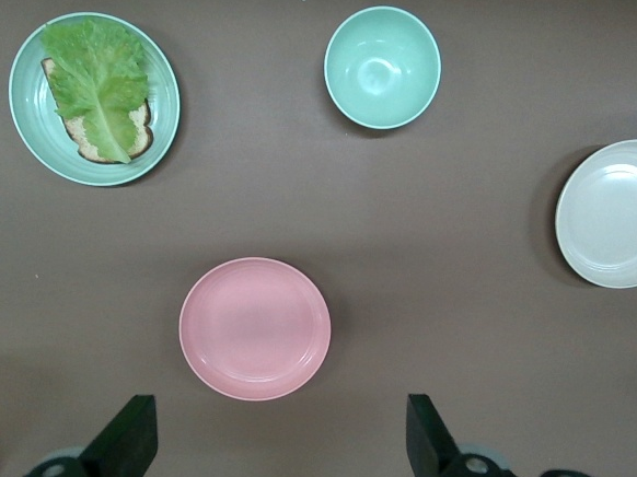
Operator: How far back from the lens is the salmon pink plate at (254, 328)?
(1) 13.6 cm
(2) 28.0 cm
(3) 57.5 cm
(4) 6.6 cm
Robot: (3)
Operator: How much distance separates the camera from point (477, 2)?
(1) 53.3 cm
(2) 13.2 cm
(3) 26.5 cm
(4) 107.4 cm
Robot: (1)
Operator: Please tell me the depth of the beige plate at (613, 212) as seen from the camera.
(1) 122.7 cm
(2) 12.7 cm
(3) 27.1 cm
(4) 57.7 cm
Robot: (4)
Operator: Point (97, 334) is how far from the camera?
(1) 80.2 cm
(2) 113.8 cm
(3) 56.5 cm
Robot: (3)
